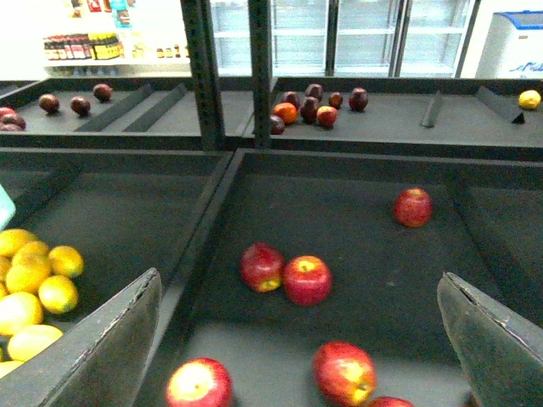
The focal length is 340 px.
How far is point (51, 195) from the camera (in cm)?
93.6
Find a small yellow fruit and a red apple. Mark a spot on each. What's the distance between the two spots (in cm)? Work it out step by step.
Small yellow fruit: pixel (59, 297), depth ≈ 58.6 cm
Red apple: pixel (344, 372), depth ≈ 43.3 cm
Difference across the image ≈ 46.7 cm
Depth difference = 58.6 - 43.3 = 15.3 cm
Total distance = √(difference across the image² + depth difference²) = √(46.7² + 15.3²) = 49.1 cm
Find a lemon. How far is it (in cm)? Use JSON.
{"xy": [66, 260], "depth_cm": 65.4}
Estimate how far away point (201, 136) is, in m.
1.009
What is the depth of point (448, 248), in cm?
71.6
